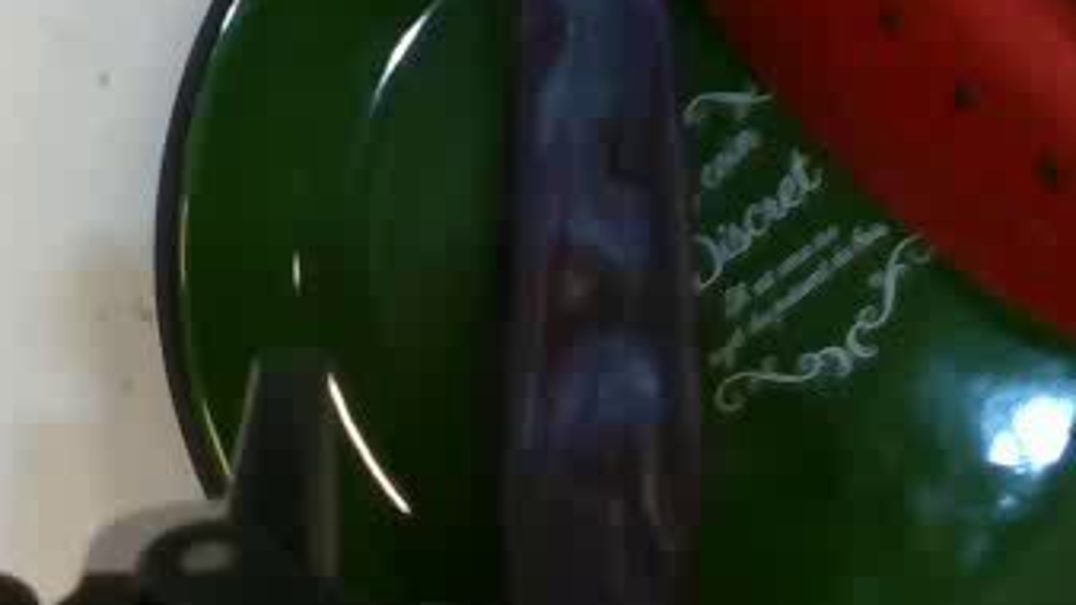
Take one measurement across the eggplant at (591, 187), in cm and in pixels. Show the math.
Actual span ≈ 3.2 cm
Edge pixels: (510, 187), (682, 187)
Span in the image = 682 - 510 = 172 px
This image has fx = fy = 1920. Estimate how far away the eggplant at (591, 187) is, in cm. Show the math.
Distance = focal length * actual span / span in the image = 1920 * 3.2 / 172 = 35.7 cm
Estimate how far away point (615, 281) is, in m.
0.353
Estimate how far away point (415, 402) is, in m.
0.397
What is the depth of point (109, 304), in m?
0.413
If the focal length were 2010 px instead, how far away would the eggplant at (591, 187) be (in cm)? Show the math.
Distance = focal length * actual span / span in the image = 2010 * 3.2 / 172 = 37.4 cm
